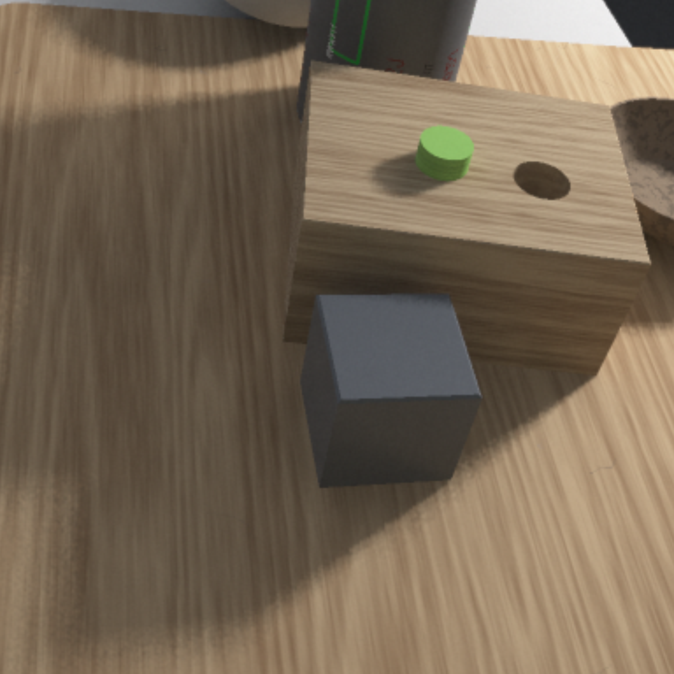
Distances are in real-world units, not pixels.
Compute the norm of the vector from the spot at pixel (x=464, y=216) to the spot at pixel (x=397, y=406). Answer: Around 7.6 centimeters
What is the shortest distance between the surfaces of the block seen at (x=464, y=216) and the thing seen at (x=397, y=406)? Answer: Around 1.1 centimeters
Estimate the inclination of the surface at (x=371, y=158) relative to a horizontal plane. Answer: Around 0 degrees
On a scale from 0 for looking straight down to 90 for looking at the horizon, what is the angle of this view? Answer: Around 44 degrees
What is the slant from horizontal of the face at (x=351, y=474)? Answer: Around 90 degrees
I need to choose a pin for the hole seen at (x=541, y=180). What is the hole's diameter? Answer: Around 2.1 centimeters
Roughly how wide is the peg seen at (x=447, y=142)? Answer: Around 1.9 centimeters
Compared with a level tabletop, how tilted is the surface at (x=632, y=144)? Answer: Around 43 degrees
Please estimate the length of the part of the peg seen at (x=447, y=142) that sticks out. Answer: Around 0.9 centimeters
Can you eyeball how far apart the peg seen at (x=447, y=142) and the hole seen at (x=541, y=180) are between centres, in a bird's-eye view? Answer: Around 3.6 centimeters
